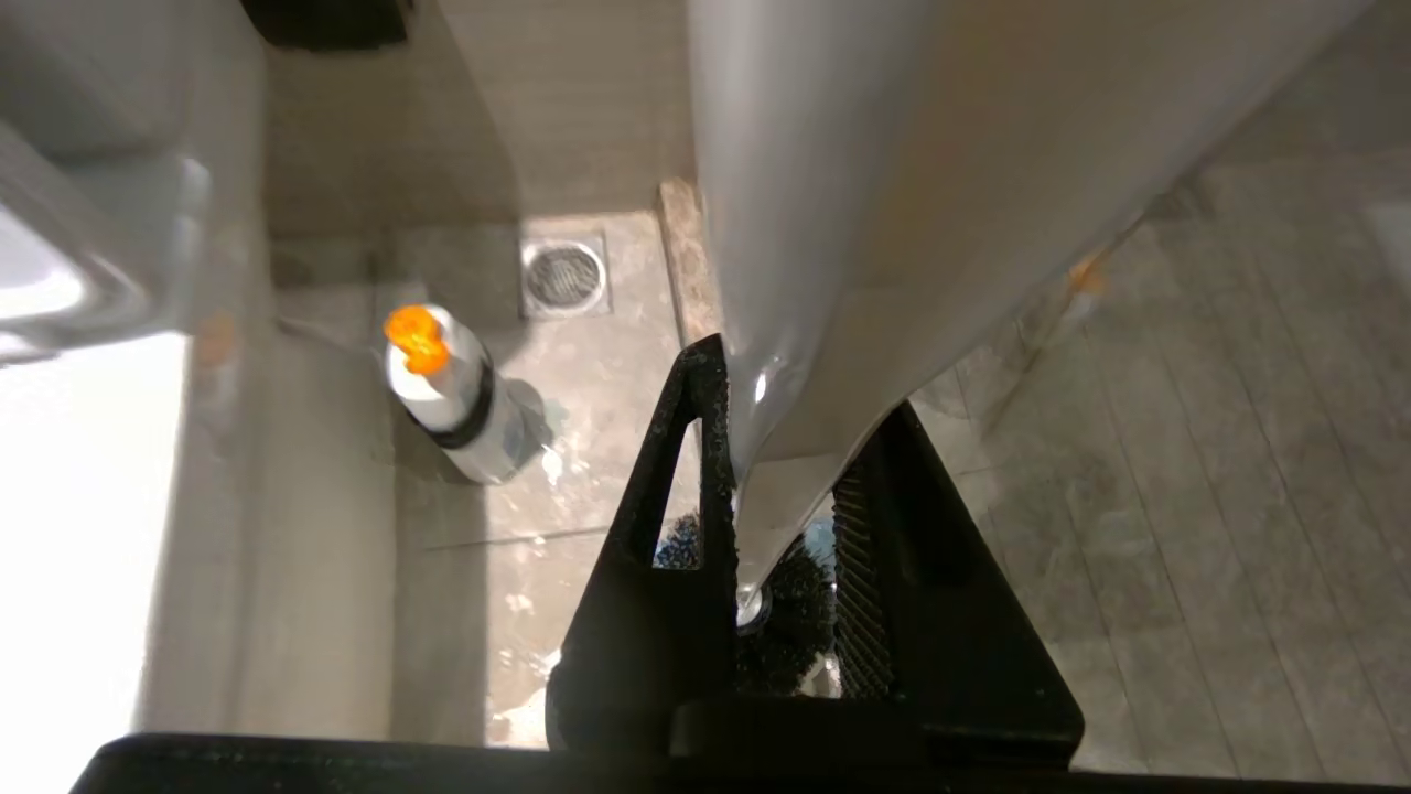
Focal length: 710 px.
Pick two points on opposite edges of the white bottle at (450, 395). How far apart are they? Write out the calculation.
Actual size ≈ 7.4 cm
Edge pixels: (417, 420), (492, 364)
Size in pixels = √((492 - 417)² + (420 - 364)²) = 94 px
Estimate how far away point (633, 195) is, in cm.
81.1
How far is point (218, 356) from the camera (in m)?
0.330
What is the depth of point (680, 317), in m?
0.770
